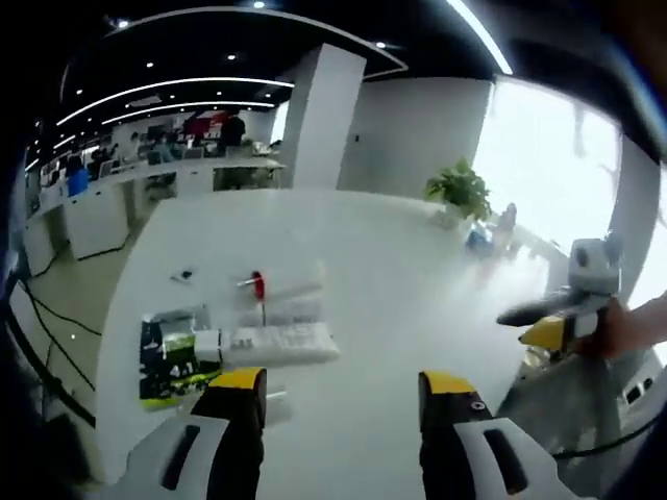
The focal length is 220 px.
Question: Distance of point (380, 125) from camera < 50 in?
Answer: no

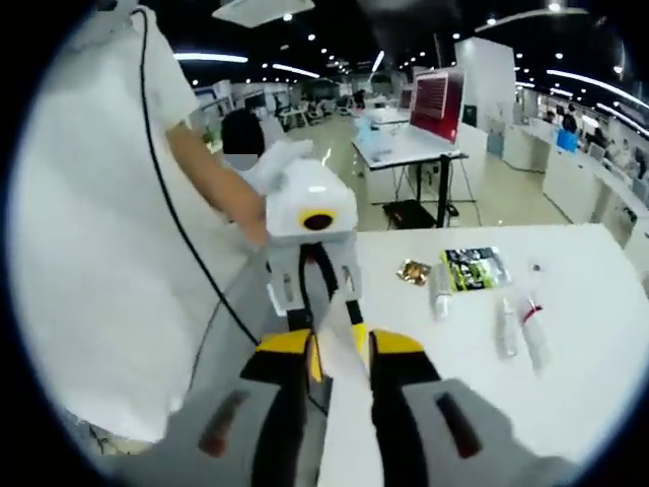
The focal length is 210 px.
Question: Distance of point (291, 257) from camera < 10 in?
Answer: yes

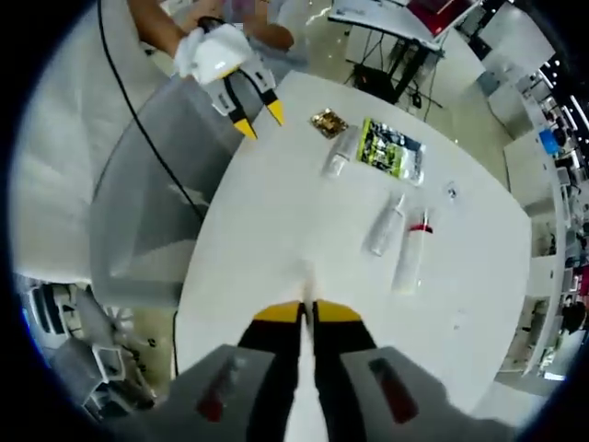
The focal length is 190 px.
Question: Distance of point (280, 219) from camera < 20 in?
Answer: yes

